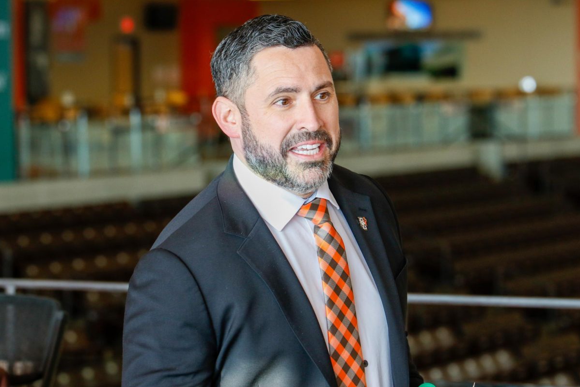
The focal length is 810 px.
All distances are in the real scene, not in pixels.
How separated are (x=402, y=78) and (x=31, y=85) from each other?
7.77 m

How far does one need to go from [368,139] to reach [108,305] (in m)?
5.57

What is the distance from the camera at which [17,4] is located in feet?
38.3

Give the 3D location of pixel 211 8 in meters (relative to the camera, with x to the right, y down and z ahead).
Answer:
(-1.45, -3.44, 14.97)

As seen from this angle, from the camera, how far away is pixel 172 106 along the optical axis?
9086mm

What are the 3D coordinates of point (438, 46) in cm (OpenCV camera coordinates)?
(303, -301, 1647)

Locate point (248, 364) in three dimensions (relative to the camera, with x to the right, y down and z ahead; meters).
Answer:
(-0.06, 0.26, 1.21)

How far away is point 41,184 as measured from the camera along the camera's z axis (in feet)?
24.5

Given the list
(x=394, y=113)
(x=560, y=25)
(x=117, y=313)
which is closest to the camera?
(x=117, y=313)

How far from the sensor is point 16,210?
7286 millimetres

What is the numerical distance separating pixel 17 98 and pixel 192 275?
11136mm

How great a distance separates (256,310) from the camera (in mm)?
1208

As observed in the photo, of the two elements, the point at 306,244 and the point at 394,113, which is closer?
the point at 306,244

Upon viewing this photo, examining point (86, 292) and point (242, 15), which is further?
point (242, 15)

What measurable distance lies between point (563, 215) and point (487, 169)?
1901mm

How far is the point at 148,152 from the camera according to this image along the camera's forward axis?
326 inches

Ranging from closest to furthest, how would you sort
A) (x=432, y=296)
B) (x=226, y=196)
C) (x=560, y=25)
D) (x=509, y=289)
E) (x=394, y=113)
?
(x=226, y=196), (x=432, y=296), (x=509, y=289), (x=394, y=113), (x=560, y=25)

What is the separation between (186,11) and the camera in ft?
49.5

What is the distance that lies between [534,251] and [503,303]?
5895mm

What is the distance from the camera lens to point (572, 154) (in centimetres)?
1278

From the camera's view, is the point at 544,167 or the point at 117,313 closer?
the point at 117,313

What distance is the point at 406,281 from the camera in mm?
1490

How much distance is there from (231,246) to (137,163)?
7.11 metres
